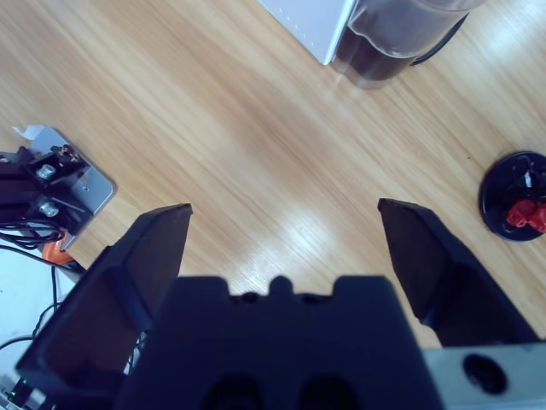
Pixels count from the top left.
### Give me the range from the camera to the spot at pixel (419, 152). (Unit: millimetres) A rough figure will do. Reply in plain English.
Measured from the camera, the spot at pixel (419, 152) is 304 millimeters away.

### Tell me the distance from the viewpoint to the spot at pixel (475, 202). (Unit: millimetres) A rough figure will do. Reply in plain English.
The spot at pixel (475, 202) is at a depth of 312 millimeters.

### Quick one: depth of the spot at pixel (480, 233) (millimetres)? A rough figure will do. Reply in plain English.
Along the camera's viewing axis, the spot at pixel (480, 233) is 316 millimeters out.

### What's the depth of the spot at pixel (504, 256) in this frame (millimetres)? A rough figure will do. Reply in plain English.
The z-distance from the camera to the spot at pixel (504, 256) is 320 millimeters.

